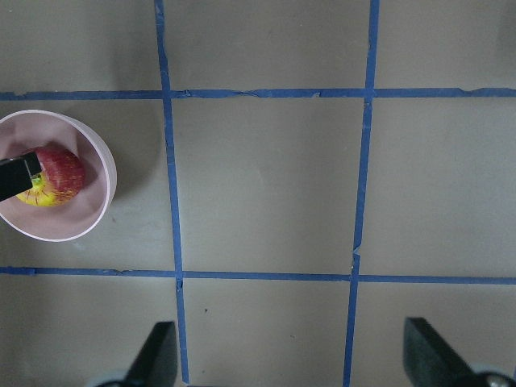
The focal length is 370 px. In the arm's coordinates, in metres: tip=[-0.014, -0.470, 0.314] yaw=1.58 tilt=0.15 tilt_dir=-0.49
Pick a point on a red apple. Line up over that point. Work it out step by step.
Red apple: pixel (60, 181)
Going straight down, the gripper lands at: (288, 184)
Offset right in the image ≈ -0.254 m
Offset up in the image ≈ 0.016 m
Image right, in the arm's axes = (cos(yaw), sin(yaw)) = (cos(1.58), sin(1.58)) = (-0.009, 1.000)
Image up, in the arm's axes = (-sin(yaw), cos(yaw)) = (-1.000, -0.009)
Move = offset right × image right + offset up × image up = -0.254 × (-0.009, 1.000) + 0.016 × (-1.000, -0.009) = (-0.014, -0.254) m
Goal = tip + move = (-0.014, -0.470) + (-0.014, -0.254) = (-0.028, -0.724) m
Length of the move = √((-0.014)² + (-0.254)²) = 0.254 m
Lined up before the move (within 0.02 m)? 0.254 ≥ 0.02, so no
